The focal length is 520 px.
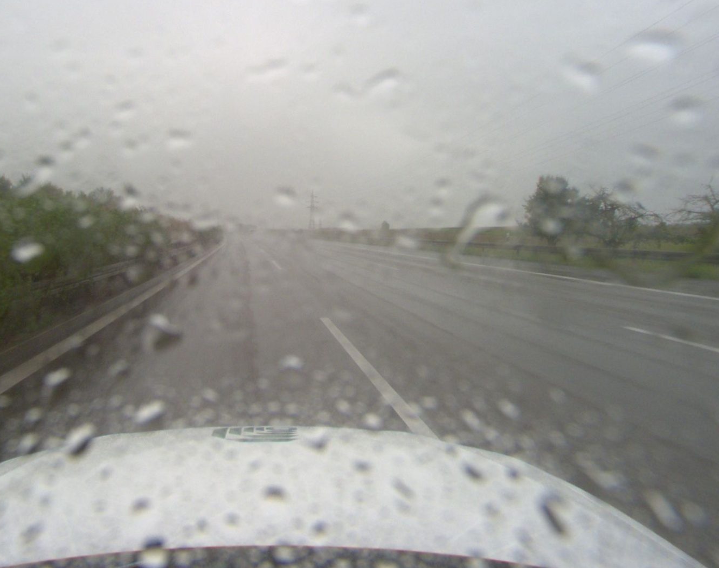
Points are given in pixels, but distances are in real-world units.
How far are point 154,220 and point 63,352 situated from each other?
43.2 feet

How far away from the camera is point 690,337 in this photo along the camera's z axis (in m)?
8.31

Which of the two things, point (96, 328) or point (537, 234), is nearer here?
point (96, 328)

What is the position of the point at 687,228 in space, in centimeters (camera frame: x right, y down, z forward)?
(2481, -471, 4751)

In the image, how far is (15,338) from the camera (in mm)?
6424

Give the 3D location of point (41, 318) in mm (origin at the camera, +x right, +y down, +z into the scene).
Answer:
(-5178, 600, 7705)

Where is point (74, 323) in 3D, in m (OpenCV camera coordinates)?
(-4.68, 0.67, 7.87)

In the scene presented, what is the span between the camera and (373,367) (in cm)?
607

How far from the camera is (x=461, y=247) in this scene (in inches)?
1465

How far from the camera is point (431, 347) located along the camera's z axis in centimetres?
699

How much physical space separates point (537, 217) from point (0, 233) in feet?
186

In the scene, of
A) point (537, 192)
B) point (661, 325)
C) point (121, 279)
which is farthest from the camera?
point (537, 192)

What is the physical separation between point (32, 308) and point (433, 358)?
6.08 meters

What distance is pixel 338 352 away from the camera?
22.0 feet

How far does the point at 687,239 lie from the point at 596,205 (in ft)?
30.8

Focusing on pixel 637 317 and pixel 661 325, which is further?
pixel 637 317

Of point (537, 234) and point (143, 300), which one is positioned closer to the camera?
point (143, 300)

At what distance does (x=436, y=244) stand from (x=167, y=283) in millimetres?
28128

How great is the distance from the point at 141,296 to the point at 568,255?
1957cm

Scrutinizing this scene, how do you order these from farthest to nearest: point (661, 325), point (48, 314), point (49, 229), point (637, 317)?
point (637, 317)
point (661, 325)
point (49, 229)
point (48, 314)

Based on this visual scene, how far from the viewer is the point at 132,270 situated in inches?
583

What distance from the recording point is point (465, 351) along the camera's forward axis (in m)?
6.90

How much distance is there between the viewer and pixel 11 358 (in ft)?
19.0
